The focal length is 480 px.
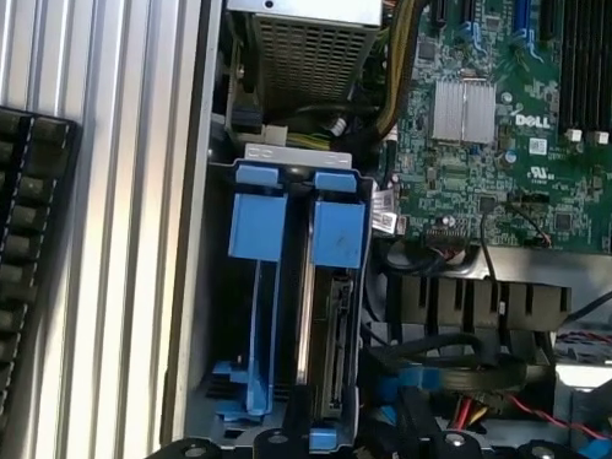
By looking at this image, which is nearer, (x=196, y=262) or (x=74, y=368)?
(x=196, y=262)

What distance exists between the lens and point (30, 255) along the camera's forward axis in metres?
0.31

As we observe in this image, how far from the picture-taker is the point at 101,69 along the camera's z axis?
34.9 centimetres

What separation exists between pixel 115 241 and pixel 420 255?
0.709 ft

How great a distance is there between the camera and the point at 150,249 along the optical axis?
0.35 meters

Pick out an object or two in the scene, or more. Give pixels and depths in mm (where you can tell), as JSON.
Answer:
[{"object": "blue cable", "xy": [423, 378]}, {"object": "disk", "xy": [330, 349], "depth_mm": 203}]

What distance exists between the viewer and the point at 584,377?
10.31 inches

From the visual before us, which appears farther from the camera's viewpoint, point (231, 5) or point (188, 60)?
point (188, 60)

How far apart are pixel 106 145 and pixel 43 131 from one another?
1.70 inches

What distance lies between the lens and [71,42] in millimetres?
347

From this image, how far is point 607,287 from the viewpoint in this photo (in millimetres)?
356

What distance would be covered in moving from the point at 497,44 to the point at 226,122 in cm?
23.4

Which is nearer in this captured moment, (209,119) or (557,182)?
(209,119)

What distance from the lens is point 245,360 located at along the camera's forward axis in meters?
0.24

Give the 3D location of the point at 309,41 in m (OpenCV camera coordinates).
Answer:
(0.002, -0.083, 0.210)

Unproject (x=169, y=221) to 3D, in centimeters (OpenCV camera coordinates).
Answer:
(-9.8, -0.6, 35.2)

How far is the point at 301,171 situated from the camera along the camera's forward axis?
0.20m

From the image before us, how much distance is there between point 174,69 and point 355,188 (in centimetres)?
22.1
